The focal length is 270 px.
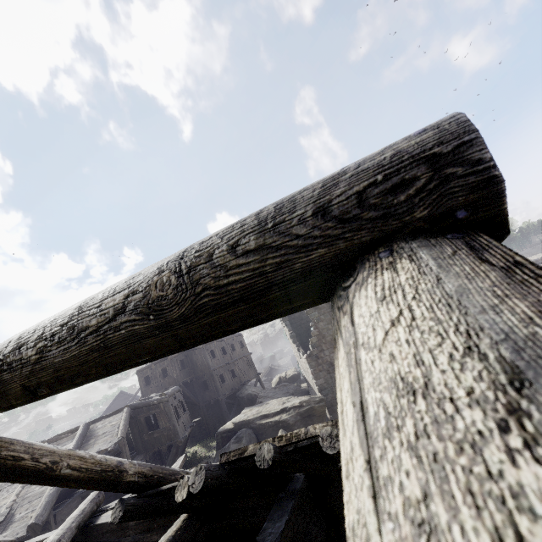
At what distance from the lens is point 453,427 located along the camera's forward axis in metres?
0.31

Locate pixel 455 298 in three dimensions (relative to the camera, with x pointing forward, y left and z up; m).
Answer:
(0.46, -0.31, -0.05)

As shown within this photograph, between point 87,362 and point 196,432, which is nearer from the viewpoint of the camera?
point 87,362

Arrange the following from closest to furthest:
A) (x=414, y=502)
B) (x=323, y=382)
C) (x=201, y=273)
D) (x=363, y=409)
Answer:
(x=414, y=502) < (x=363, y=409) < (x=201, y=273) < (x=323, y=382)

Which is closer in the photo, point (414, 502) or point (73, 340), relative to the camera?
point (414, 502)

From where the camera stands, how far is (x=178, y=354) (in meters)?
27.9

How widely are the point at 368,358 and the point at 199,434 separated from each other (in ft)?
104

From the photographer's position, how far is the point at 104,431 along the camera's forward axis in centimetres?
1579

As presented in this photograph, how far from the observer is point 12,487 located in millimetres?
13688

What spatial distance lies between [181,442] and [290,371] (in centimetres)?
2269

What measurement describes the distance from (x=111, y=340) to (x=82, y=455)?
4.10 meters

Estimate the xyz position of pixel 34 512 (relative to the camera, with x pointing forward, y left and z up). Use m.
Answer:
(11.81, 10.32, -10.54)

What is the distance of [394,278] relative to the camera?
2.03 ft

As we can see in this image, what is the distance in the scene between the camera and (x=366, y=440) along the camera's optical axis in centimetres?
41

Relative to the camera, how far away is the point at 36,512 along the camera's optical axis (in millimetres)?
11359

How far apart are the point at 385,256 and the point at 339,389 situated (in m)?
0.36

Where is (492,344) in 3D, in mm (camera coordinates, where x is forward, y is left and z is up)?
(360, -294, -97)

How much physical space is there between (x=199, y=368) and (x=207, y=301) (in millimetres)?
29754

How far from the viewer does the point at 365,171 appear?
822 millimetres

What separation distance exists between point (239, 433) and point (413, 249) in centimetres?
2016

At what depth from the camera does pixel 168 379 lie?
87.1 ft

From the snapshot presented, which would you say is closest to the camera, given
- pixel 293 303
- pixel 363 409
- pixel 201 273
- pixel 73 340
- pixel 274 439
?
pixel 363 409

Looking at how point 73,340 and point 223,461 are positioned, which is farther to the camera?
point 223,461
